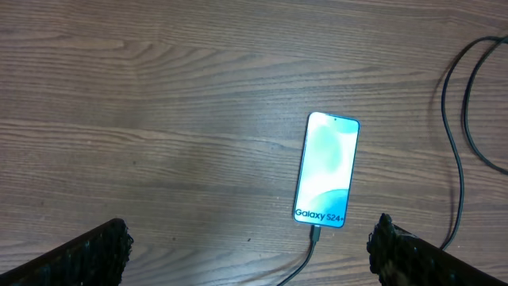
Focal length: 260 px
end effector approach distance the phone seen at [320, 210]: 21.7 cm
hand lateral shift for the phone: right 9.3 cm
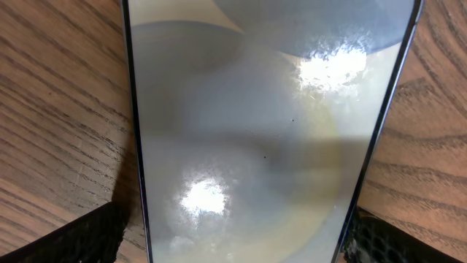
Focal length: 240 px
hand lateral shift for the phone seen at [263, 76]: right 1.0 cm
